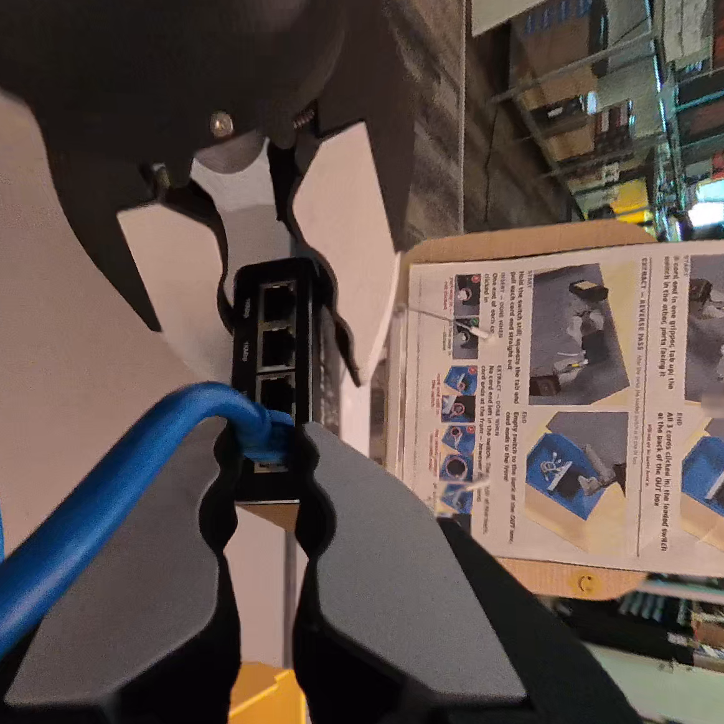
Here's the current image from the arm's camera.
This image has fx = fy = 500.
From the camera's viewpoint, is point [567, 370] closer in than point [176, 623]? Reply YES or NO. NO
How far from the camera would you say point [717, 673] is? 404.8 centimeters
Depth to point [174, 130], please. 13.5 centimeters
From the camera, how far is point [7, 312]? 32.8 centimeters
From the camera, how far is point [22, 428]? 32.3 centimeters
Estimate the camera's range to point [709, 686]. 384.7 centimeters
